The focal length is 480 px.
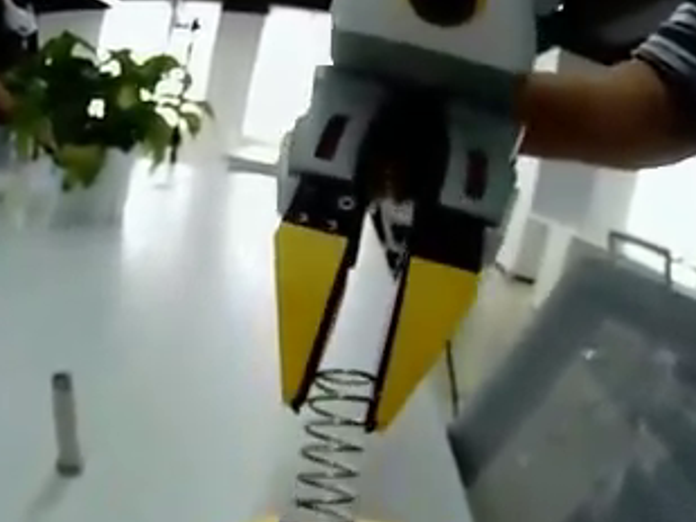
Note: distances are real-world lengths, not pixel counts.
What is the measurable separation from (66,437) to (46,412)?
6.6cm

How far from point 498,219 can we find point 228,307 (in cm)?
38.9

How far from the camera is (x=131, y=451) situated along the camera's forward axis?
237 mm

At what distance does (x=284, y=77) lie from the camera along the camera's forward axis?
15.014 ft

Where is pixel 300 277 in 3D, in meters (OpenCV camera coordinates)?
(-0.012, 0.004, 0.125)

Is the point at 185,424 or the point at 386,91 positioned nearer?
the point at 386,91

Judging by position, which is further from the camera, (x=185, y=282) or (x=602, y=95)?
(x=185, y=282)

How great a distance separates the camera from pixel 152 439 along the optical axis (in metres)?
0.253

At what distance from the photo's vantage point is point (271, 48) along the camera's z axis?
4511mm

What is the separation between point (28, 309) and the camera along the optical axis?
0.372 m

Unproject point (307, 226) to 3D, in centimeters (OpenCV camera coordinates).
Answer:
(-1.1, -1.0, 13.4)

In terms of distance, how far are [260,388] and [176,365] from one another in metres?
0.069

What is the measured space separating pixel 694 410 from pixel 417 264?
19.9cm

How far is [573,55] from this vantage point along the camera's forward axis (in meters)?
4.156

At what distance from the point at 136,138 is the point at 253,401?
578 millimetres

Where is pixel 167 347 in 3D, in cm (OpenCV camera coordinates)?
(-14.9, 7.1, 37.1)

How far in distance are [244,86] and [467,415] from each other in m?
4.767

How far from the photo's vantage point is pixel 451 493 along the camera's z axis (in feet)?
0.862

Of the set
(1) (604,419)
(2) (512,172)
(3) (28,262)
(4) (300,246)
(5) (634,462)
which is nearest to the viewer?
(4) (300,246)

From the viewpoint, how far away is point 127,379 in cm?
30.8

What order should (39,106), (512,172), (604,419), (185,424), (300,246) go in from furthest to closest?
(39,106), (185,424), (604,419), (512,172), (300,246)

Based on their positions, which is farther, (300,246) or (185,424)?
(185,424)

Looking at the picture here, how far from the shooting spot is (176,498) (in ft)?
0.694
